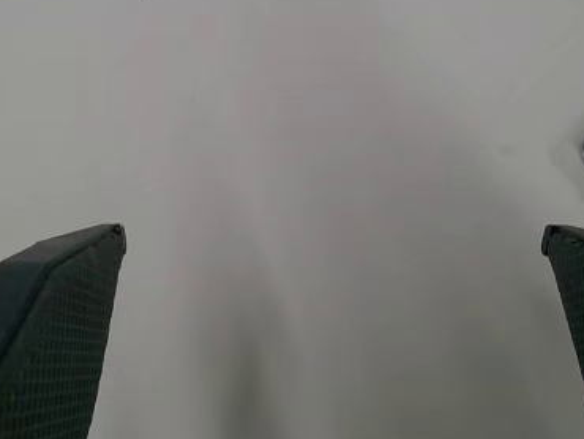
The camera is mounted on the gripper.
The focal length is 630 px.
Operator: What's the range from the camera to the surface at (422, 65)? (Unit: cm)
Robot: About 19.9 centimeters.
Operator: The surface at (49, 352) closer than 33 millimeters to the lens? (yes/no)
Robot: no
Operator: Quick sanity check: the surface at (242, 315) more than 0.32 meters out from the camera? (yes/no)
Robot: no
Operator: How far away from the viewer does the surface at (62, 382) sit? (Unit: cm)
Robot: Roughly 7.5 centimeters.
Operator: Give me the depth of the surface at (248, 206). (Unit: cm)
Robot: 17.1 centimeters.
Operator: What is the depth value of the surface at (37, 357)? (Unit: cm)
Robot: 6.8 centimeters.
